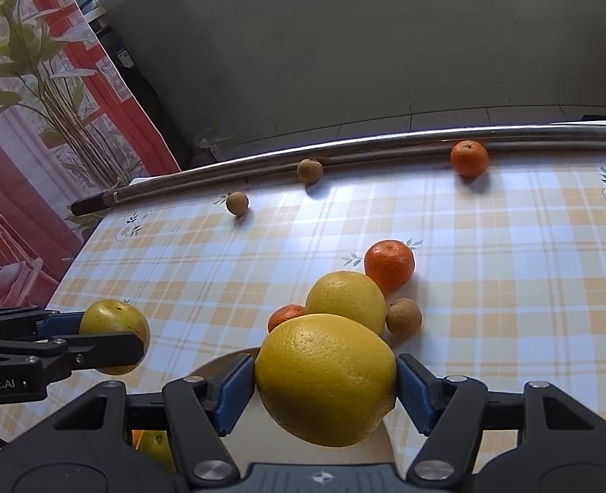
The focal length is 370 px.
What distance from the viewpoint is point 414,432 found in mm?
204

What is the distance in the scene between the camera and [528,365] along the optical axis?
0.20 meters

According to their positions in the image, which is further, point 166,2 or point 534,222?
point 166,2

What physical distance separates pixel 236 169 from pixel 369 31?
995 mm

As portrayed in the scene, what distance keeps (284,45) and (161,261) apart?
1.16m

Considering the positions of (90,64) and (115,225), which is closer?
(115,225)

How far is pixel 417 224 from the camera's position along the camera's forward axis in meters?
0.32

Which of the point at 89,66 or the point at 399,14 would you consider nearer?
the point at 89,66

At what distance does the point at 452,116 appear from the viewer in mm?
1261

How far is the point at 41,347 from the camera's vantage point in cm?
14.3

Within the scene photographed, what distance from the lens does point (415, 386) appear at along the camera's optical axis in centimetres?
9.9

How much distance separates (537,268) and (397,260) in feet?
0.36

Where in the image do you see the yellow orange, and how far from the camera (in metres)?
[325, 380], 0.109 metres

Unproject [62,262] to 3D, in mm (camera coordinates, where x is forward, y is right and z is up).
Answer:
(822, -618, -32)

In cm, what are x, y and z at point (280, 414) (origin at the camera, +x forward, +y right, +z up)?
(11.6, -0.8, -5.6)

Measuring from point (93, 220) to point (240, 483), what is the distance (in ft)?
3.28

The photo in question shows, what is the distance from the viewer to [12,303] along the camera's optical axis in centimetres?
69.0

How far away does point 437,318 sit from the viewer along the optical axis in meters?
0.25
